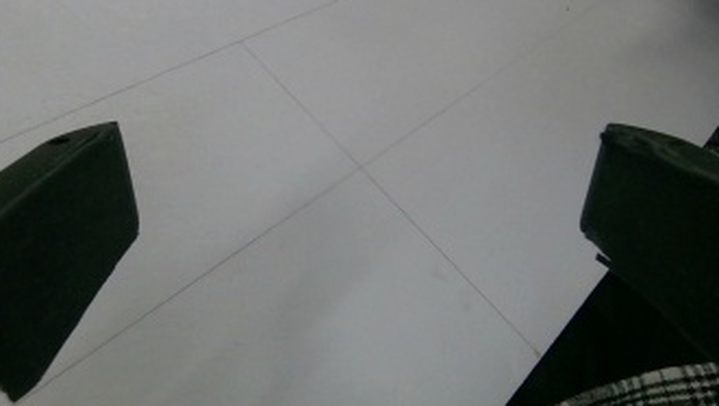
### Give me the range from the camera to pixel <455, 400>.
Maybe 179 mm.

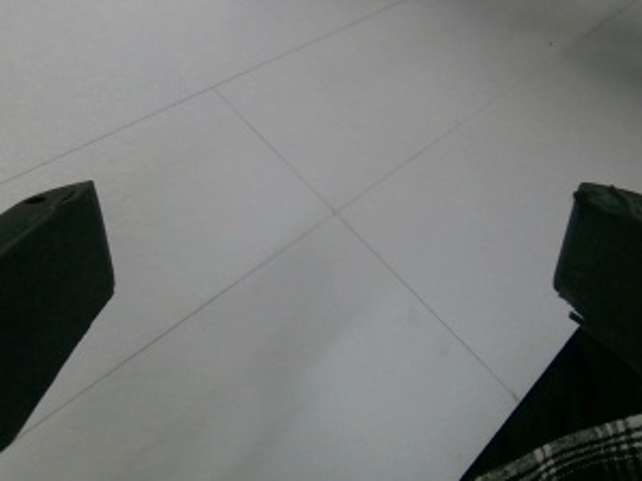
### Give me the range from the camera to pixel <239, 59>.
Maybe 249 mm.

